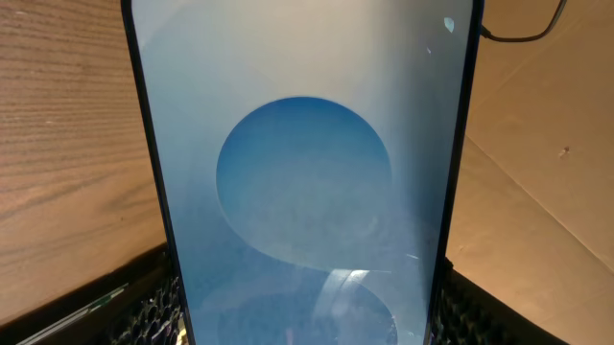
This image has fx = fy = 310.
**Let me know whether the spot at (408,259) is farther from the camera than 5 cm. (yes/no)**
Yes

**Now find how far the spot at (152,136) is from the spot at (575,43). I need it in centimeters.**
About 85 cm

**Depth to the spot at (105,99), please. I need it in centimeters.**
About 16 cm

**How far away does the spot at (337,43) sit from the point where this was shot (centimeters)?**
About 7 cm

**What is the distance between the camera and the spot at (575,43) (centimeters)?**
About 63 cm

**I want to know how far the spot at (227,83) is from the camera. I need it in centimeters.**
About 7 cm

